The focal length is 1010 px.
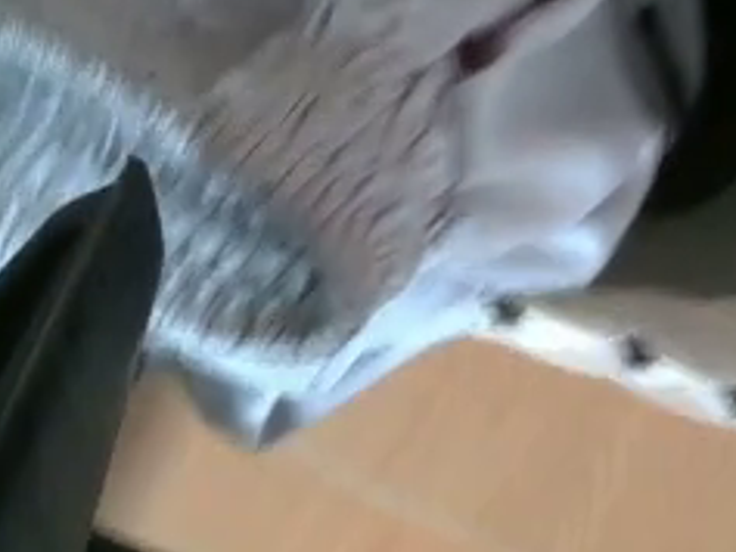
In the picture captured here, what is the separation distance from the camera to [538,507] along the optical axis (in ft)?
2.61

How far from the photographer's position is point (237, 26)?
19.7 cm

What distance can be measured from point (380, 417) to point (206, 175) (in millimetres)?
618

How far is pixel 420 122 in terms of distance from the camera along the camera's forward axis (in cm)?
18.7

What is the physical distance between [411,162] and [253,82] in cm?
3.1

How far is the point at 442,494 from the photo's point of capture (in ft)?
2.59

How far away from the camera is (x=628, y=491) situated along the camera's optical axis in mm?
807

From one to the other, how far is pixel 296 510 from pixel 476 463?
14.3 centimetres

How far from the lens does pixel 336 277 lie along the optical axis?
165 mm

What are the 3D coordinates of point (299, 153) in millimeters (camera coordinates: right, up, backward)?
(-11, 20, -168)

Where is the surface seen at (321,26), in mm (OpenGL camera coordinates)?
(-9, 48, -195)

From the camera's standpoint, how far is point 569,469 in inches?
31.28

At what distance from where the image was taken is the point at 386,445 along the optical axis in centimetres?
77.7

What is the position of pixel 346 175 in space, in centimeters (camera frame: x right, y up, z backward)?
(-0.3, 1.7, -17.0)

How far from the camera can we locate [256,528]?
776 mm
